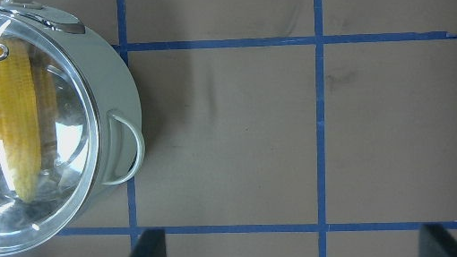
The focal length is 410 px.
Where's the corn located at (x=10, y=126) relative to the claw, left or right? left
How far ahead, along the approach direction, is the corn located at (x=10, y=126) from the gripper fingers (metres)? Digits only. 0.279
